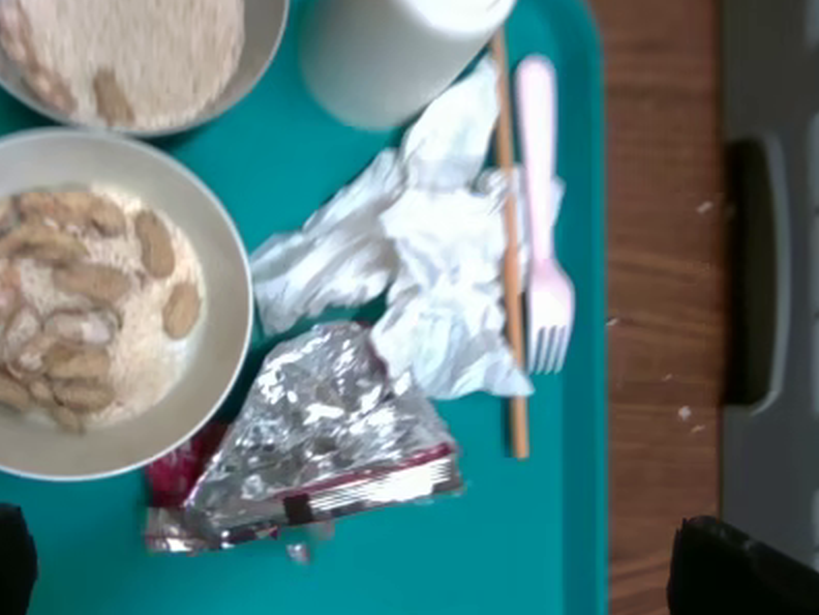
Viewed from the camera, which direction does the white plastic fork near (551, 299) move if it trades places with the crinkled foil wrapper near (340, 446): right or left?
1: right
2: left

2

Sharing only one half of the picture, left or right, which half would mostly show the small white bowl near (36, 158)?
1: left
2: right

1

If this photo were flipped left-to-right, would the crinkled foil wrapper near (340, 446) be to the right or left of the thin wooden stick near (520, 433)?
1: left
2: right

2

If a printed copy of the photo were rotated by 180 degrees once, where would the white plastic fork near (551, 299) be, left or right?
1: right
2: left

2

